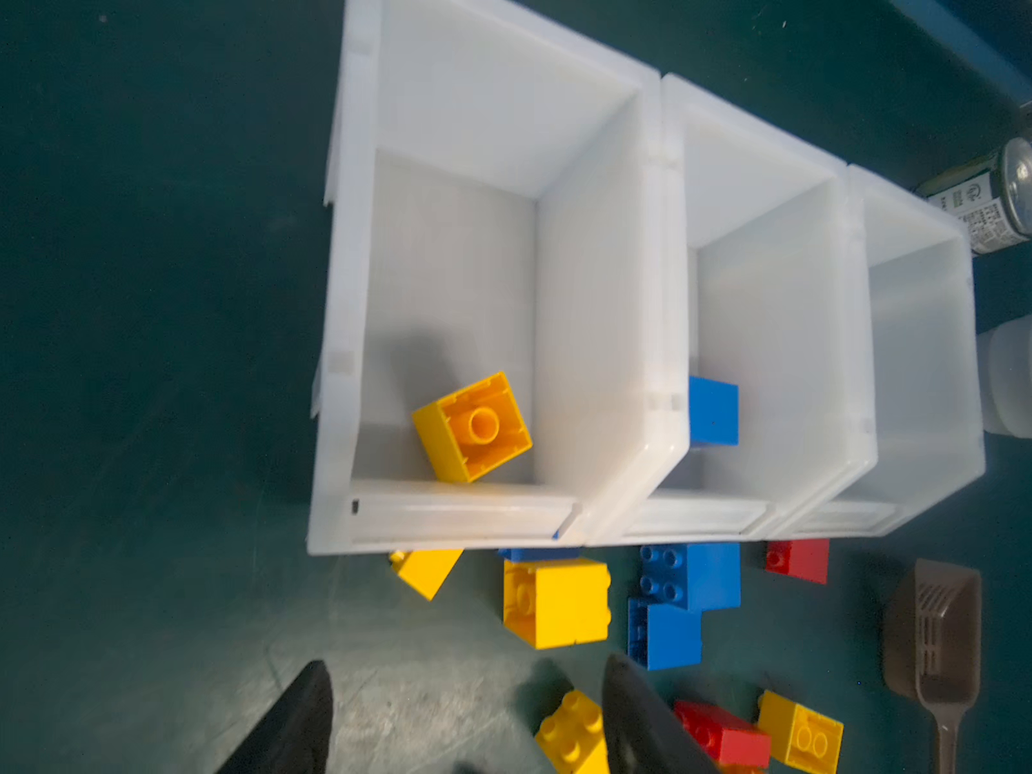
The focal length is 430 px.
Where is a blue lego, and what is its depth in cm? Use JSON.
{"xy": [713, 409], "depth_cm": 23.0}
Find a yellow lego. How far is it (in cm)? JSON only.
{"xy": [471, 427], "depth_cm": 17.9}
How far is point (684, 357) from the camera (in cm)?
16.5
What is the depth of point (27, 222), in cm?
15.6
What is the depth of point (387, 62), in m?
0.160
